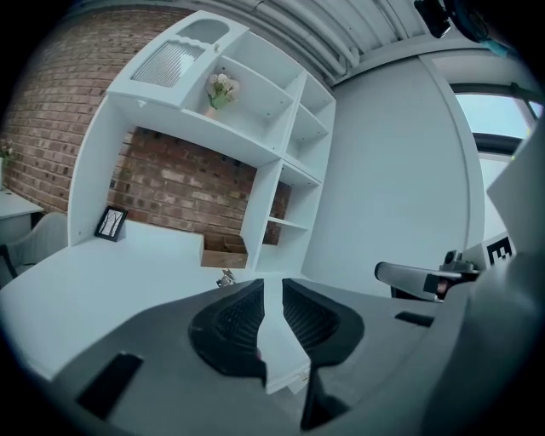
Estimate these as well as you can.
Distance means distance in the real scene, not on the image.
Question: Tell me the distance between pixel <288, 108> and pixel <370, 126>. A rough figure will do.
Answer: about 0.75 m

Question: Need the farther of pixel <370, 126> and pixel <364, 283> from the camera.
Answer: pixel <370, 126>

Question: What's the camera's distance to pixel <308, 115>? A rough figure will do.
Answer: about 0.57 m

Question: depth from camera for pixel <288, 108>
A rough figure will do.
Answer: about 0.52 m

